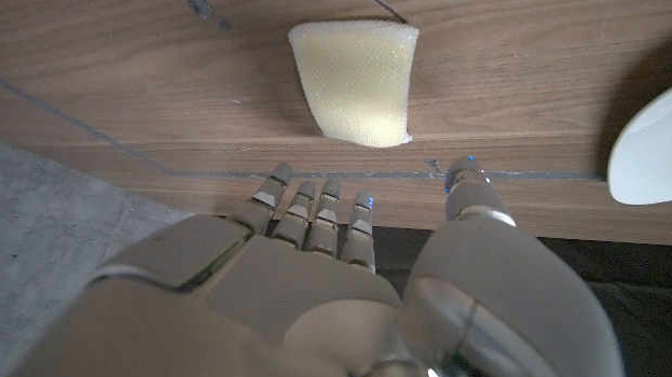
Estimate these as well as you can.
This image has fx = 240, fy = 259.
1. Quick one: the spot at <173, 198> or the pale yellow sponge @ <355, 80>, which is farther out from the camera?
The spot at <173, 198> lies farther out.
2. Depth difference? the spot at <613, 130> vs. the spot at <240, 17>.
Depth difference is 1.7 inches.
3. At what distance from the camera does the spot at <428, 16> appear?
Somewhere near 5.2 inches.
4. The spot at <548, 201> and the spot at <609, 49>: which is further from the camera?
The spot at <548, 201> is the farther one.
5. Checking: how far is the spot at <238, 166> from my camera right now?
Its depth is about 13.4 inches.
